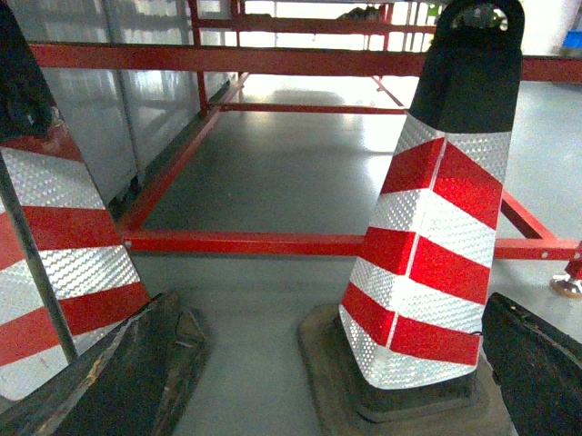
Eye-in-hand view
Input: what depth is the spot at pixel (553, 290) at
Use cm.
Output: 94.5 centimeters
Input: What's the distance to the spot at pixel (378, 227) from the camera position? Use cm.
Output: 57.2 centimeters
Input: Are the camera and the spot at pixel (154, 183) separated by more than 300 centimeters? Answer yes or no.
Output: no
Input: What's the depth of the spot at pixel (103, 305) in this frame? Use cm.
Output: 53.0 centimeters
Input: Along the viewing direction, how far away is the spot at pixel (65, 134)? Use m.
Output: 0.461 meters
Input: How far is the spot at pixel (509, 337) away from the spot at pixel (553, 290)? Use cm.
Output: 105.7 centimeters
